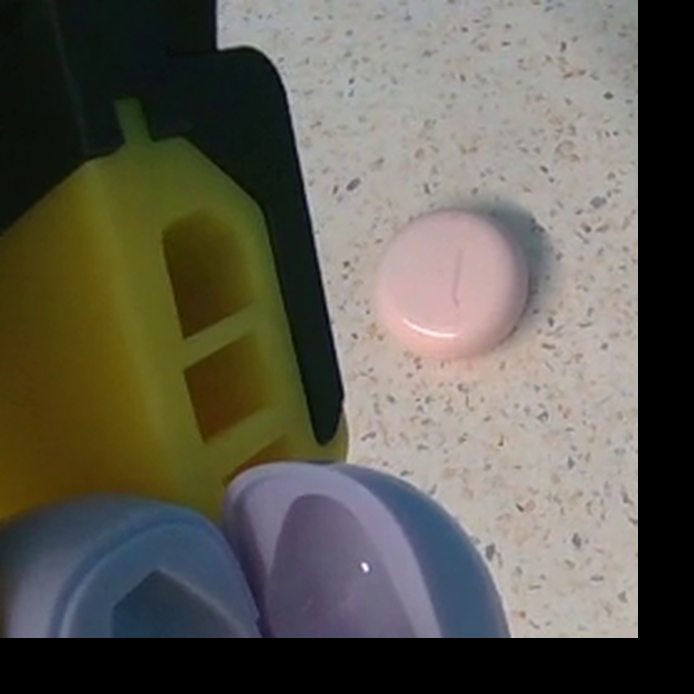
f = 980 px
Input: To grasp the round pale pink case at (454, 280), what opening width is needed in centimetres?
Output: 4.9 centimetres.
